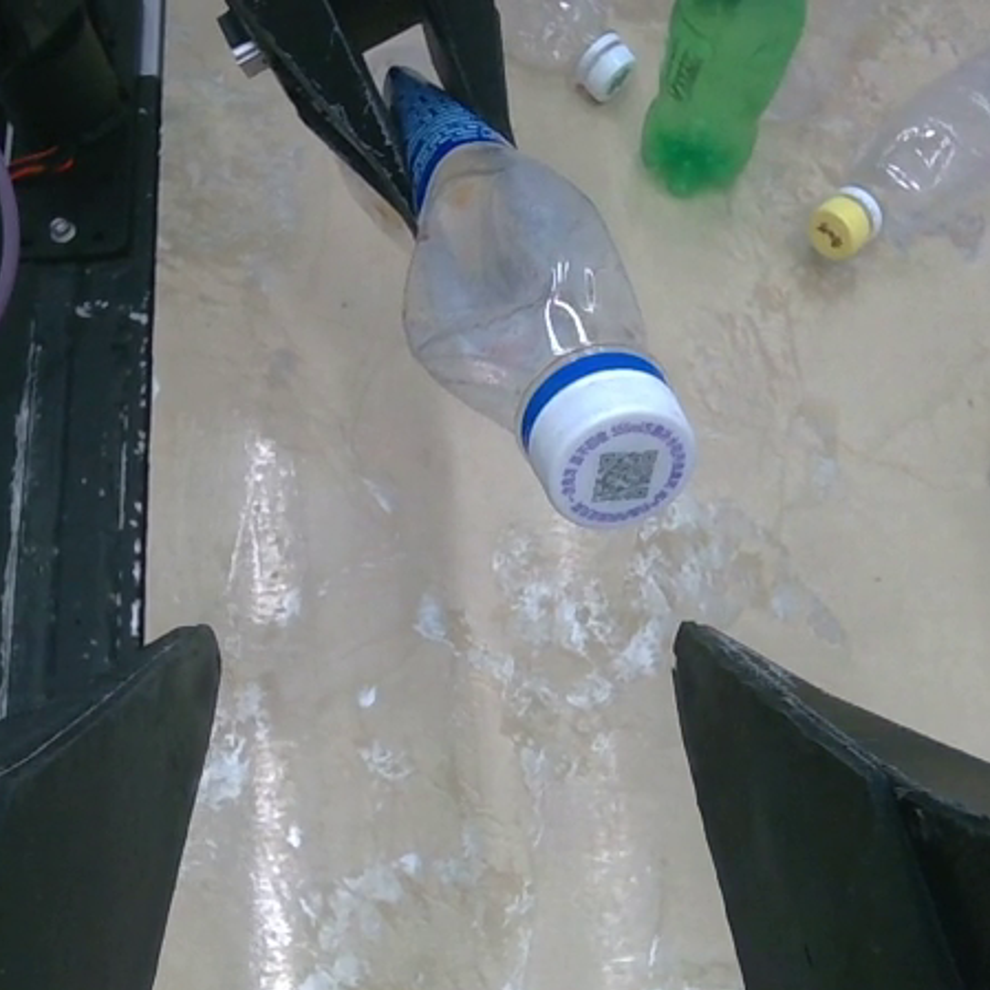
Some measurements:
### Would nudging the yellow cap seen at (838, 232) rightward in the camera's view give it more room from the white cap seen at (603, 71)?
yes

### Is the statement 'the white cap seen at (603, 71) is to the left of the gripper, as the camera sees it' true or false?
false

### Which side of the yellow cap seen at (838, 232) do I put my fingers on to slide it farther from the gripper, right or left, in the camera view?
left

